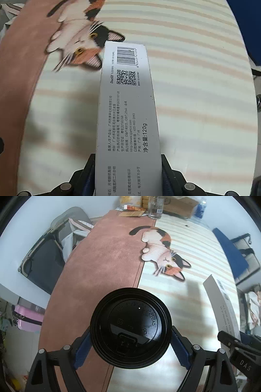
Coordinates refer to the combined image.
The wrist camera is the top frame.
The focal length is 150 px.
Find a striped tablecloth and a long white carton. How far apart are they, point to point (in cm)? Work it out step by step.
Striped tablecloth: pixel (188, 76), depth ≈ 22.4 cm
Long white carton: pixel (128, 149), depth ≈ 10.0 cm
Difference across the image ≈ 13.6 cm
Depth difference = 22.4 − 10.0 = 12.4 cm
Total distance = √(difference across the image² + depth difference²) = √(13.6² + 12.4²) = 18.4 cm
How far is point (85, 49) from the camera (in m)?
0.252
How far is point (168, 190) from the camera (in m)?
0.082
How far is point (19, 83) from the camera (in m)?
0.256
